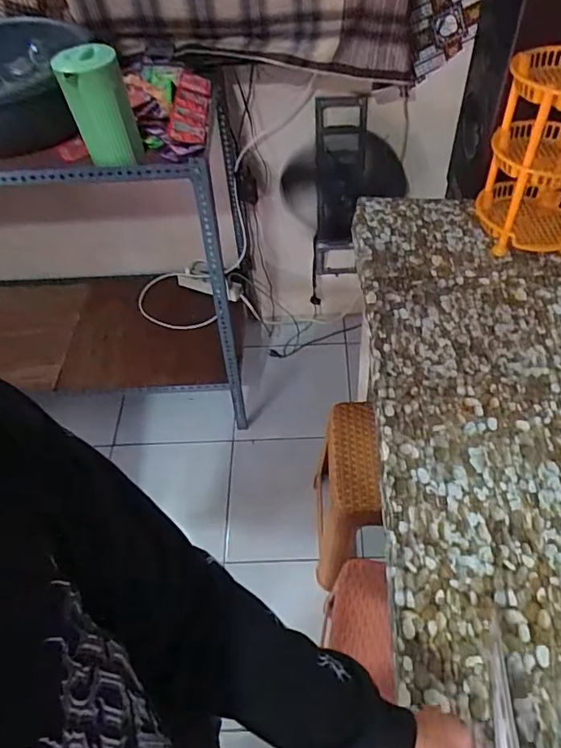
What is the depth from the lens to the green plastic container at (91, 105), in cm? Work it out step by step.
Opposite edges: (79, 45), (115, 166)
Real size parallel to the image plane ~ 22.8 cm
Size in pixels = sqrt((115 - 79)**2 + (166 - 45)**2) = 126 px
Focal length ~ 530 px
Distance from the camera = focal length * real size / size in pixels = 530 * 22.8 / 126 = 95.9 cm
